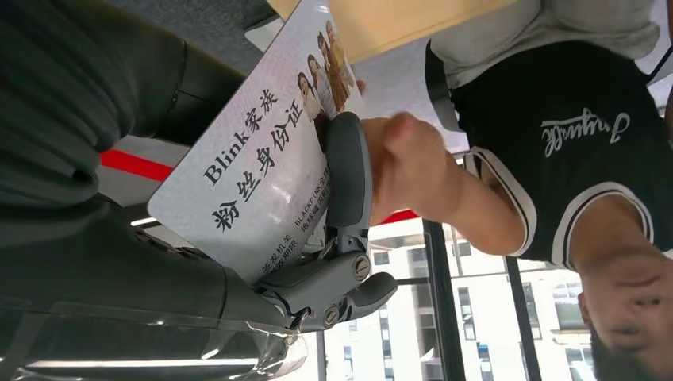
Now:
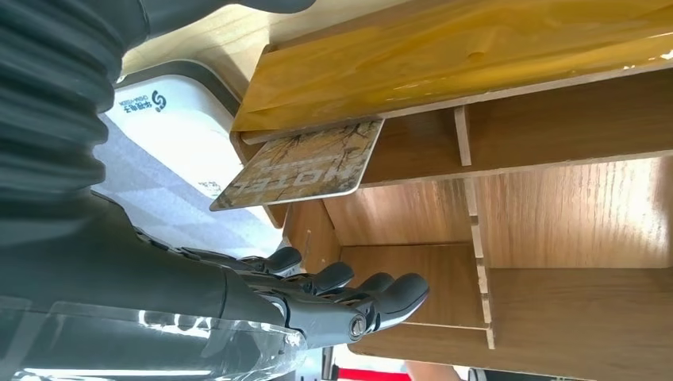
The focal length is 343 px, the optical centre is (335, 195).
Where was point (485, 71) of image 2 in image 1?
out of view
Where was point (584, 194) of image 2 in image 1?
out of view
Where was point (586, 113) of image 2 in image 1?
out of view
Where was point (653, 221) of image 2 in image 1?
out of view
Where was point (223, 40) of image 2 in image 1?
out of view
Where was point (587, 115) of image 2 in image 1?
out of view
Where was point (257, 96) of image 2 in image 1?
out of view
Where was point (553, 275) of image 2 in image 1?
out of view
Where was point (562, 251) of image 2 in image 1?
out of view
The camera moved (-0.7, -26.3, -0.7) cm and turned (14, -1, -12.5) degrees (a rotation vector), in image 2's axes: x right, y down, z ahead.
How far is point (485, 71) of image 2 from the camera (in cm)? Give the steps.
Same point in image 1: out of view, so can't triangulate
Depth ~ 11.2 cm
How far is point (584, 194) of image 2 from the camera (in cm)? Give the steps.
Same point in image 1: out of view, so can't triangulate
Depth ~ 17.1 cm
